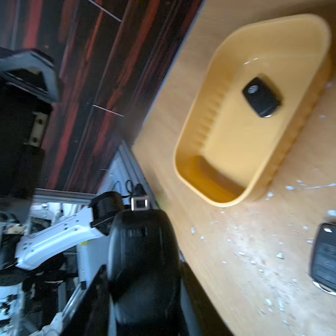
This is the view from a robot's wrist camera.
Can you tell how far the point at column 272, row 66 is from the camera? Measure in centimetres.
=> Roughly 33.4 centimetres from the viewpoint.
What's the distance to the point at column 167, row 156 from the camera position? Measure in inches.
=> Roughly 19.5 inches.
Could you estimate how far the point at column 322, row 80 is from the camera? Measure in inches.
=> 10.3 inches, roughly.
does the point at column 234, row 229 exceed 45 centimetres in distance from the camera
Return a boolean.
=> false
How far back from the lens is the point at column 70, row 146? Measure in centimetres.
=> Roughly 61.7 centimetres.
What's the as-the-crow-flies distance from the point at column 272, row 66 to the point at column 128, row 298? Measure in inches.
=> roughly 14.8 inches
